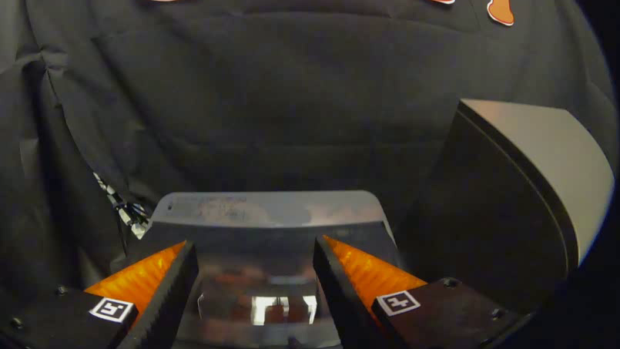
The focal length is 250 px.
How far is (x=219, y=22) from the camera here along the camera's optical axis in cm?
42.9

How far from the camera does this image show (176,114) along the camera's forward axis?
0.583 m

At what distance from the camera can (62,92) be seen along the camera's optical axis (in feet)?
1.203

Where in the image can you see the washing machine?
[261,290]

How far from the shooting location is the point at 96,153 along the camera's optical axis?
53.2 cm

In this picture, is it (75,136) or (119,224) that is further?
(119,224)

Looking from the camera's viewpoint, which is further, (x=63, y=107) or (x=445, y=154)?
(x=63, y=107)

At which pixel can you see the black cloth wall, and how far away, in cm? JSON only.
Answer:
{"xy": [246, 88], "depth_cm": 55.8}

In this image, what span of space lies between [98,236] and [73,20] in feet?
2.615

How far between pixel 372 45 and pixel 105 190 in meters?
0.908

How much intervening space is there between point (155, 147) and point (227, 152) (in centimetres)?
23.0

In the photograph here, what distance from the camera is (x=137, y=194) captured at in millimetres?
709

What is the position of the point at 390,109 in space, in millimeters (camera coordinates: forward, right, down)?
(638, 223, -191)

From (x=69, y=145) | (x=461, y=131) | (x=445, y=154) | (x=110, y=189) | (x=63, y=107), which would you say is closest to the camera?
(x=461, y=131)

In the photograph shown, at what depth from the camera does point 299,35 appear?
477mm

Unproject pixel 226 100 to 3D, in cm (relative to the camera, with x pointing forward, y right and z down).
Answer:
(57.2, -20.3, -20.9)

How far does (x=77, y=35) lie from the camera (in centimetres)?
32.7

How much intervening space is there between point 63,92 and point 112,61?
0.551 ft

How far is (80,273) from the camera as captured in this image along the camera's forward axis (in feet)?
1.683
